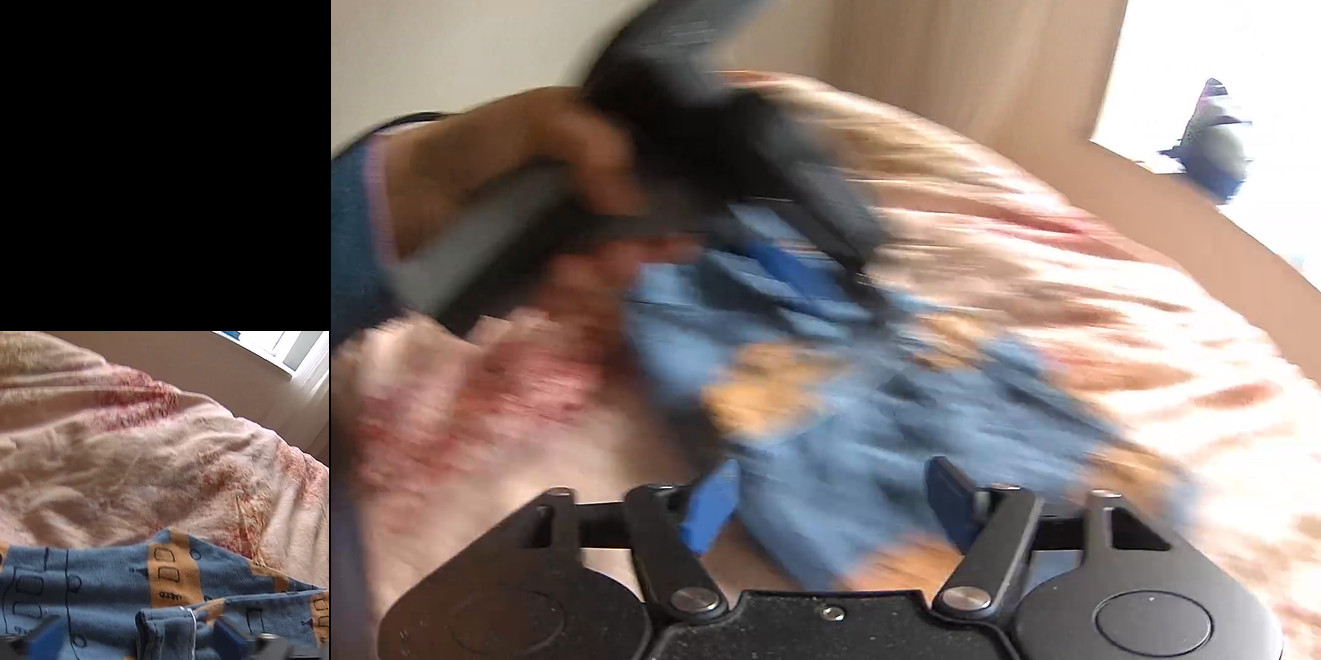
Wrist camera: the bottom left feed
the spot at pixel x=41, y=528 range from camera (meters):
0.208
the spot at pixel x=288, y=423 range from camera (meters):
1.606
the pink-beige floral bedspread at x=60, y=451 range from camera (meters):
0.250
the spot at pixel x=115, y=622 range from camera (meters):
0.174
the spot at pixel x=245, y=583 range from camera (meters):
0.241
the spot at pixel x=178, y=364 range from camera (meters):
1.489
